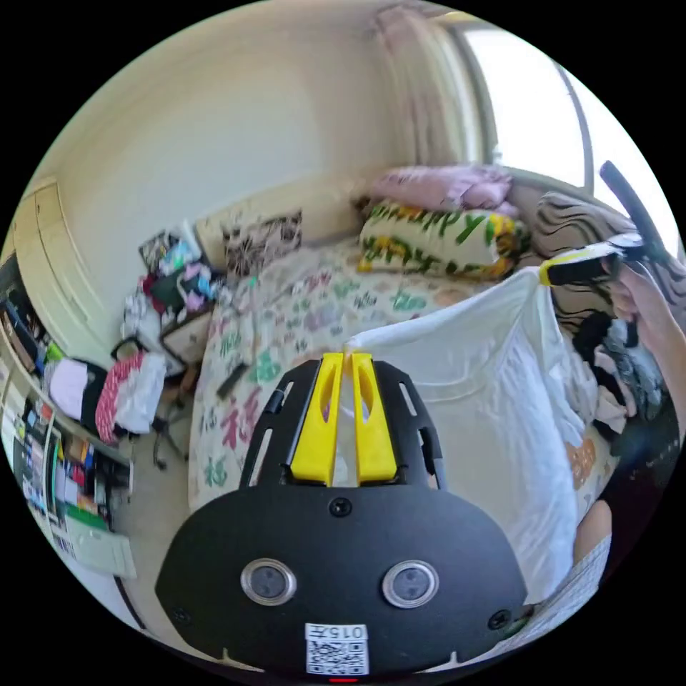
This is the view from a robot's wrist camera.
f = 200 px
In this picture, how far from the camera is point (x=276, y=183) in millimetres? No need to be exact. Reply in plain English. Maybe 1296 mm.
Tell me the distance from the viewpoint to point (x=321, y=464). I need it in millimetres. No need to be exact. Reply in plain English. Point (x=321, y=464) sits about 63 mm away.
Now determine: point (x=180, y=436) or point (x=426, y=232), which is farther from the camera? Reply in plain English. The more distant is point (x=180, y=436).
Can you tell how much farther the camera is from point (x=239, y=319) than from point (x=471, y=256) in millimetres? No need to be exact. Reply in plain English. 309 mm.
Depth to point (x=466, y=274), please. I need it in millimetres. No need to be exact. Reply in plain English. Roughly 932 mm.
